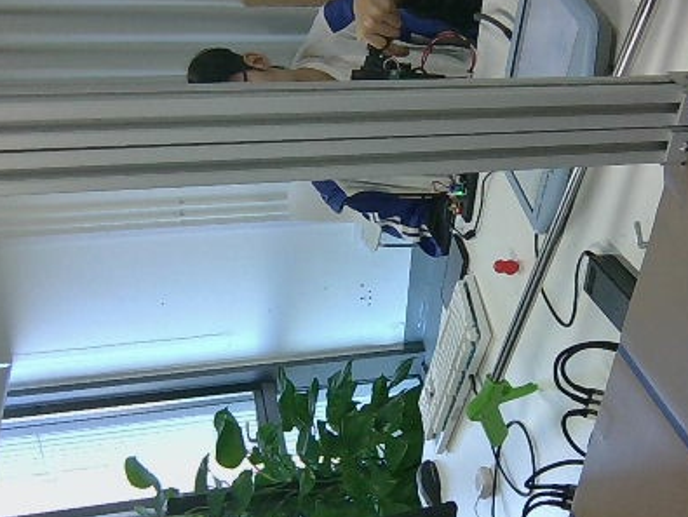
Measured from the camera, point (157, 141) is 521 millimetres away.
From the viewpoint of this photo, point (638, 140) is 589 millimetres away.
The 3D distance between point (157, 141) and point (638, 140) comes to 341 millimetres.
Of point (547, 345) and point (107, 91), the one with the larger depth is point (547, 345).
The depth at point (453, 268) is 1442 millimetres.
In camera coordinates, point (300, 107) has a depth of 530 millimetres.
The depth of point (483, 477) is 1353 millimetres.
